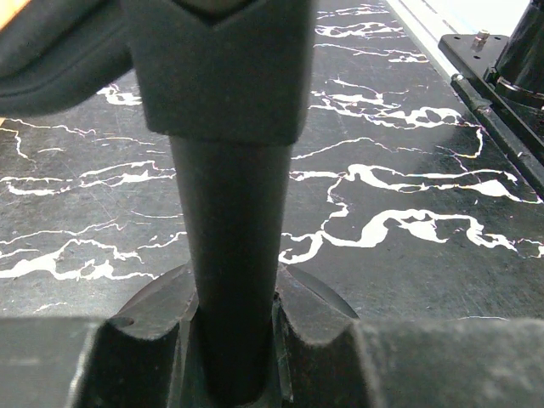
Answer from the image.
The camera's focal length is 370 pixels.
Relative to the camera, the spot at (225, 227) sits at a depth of 6cm.
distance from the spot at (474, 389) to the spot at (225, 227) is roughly 4cm
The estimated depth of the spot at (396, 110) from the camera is 28cm.
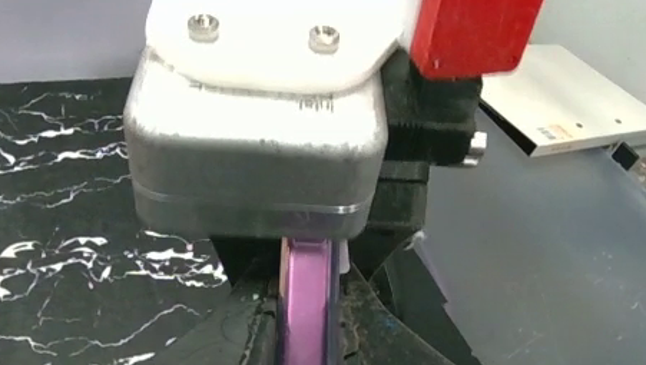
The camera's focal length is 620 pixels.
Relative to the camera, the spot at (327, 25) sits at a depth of 10cm.
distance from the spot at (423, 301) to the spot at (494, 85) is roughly 39cm
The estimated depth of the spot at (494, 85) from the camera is 82cm.
